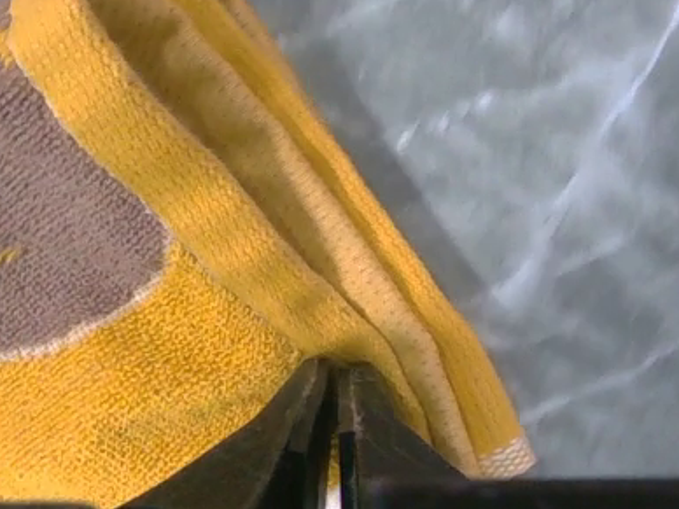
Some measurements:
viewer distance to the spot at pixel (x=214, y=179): 125 millimeters
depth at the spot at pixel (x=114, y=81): 118 millimeters
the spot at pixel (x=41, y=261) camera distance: 145 millimeters
